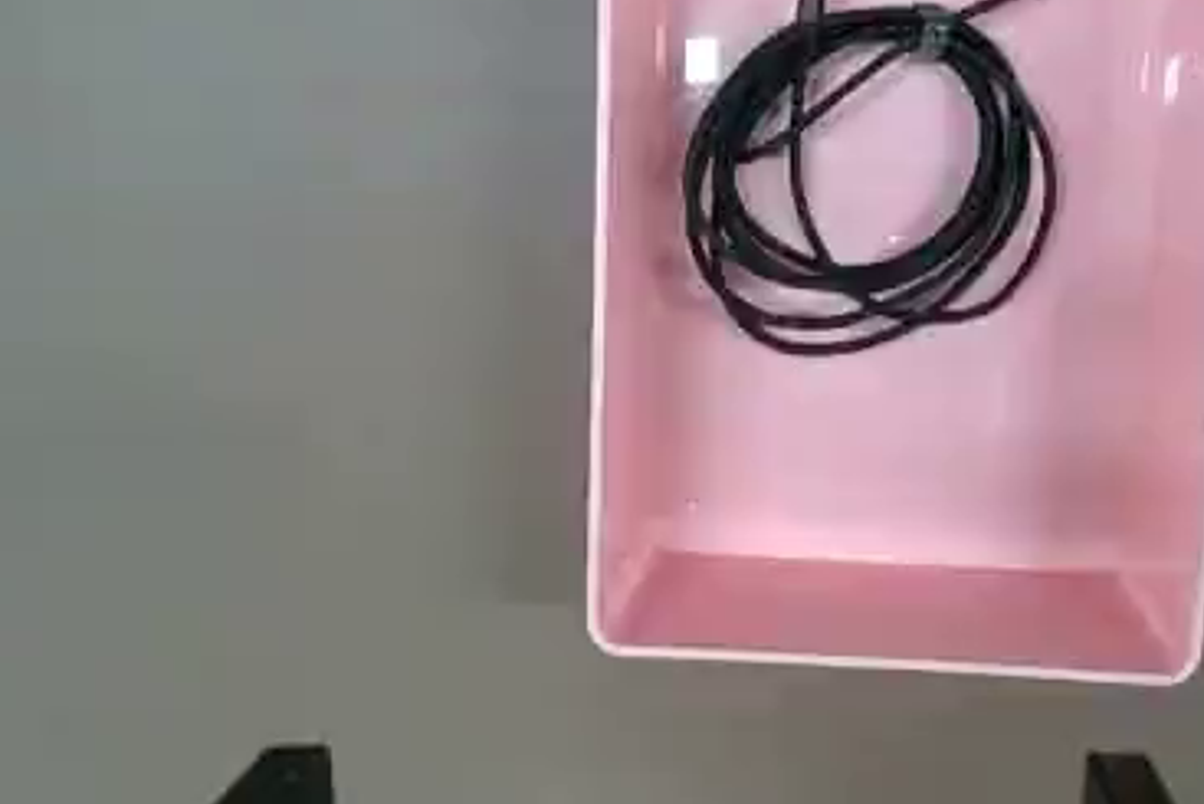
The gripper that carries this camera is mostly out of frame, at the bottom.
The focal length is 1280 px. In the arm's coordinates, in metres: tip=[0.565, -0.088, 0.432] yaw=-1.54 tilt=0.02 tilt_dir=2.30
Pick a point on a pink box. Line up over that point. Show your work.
Pink box: at (893, 615)
Going straight down, the gripper lands at: (799, 335)
Error right in the image ≈ 0.041 m
Error up in the image ≈ -0.114 m
Image right, in the arm's axes = (cos(yaw), sin(yaw)) = (cos(-1.54), sin(-1.54)) = (0.031, -1.000)
Image up, in the arm's axes = (-sin(yaw), cos(yaw)) = (1.000, 0.031)
Move = error right · image right + error up · image up = 0.041 · (0.031, -1.000) + (-0.114) · (1.000, 0.031) = (-0.113, -0.045) m
Target = tip + move = (0.565, -0.088) + (-0.113, -0.045) = (0.452, -0.133) m
Distance to move = √((-0.113)² + (-0.045)²) = 0.122 m
Lined up already (within 0.02 m)? 0.122 ≥ 0.02, so no
